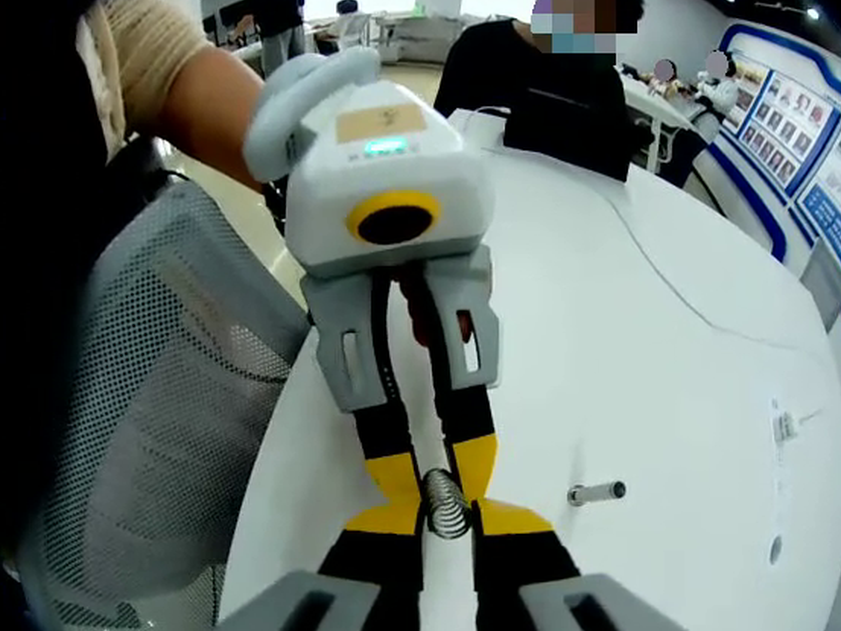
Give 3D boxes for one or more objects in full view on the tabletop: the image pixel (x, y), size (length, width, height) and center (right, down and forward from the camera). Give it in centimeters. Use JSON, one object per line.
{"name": "metal cylinder", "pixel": [580, 494], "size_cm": [1.5, 1.2, 5.8], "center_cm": [11.1, 11.6, 16.6]}

